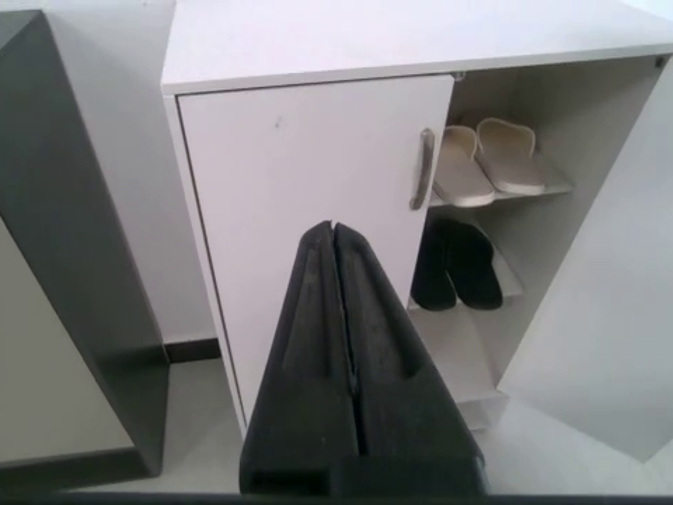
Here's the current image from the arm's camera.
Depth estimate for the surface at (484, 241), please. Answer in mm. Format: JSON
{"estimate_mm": 844}
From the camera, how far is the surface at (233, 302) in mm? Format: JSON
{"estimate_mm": 602}
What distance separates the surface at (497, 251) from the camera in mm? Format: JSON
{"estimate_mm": 878}
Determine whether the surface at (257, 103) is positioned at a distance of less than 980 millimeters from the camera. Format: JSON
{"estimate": true}
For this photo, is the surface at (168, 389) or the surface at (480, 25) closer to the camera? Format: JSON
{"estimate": "surface at (480, 25)"}
